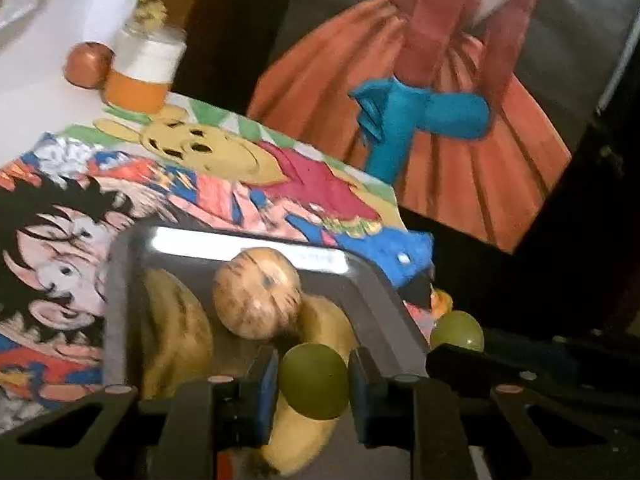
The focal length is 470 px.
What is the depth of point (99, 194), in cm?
34.8
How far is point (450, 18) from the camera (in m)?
0.716
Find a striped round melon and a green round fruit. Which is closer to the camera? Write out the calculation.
Striped round melon: at (257, 291), depth ≈ 25.4 cm
Green round fruit: at (313, 371), depth ≈ 14.9 cm
Depths: 14.9 < 25.4
Closer to the camera: green round fruit
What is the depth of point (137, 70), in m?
0.483
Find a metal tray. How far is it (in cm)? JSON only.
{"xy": [348, 279], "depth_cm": 36.7}
